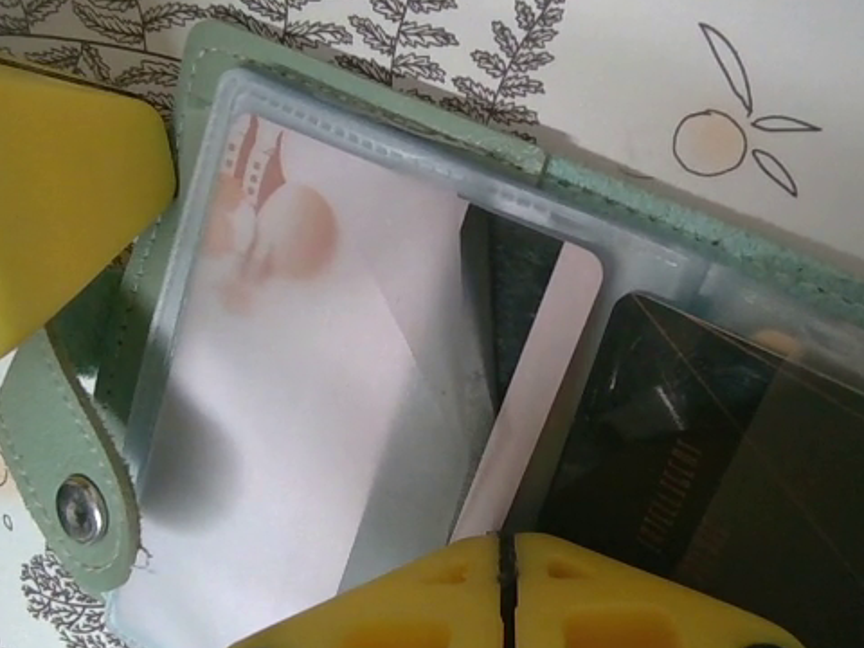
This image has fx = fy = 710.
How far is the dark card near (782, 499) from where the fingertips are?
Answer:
I'd put it at 37 millimeters.
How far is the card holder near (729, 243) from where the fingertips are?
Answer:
I'd put it at 51 millimeters.
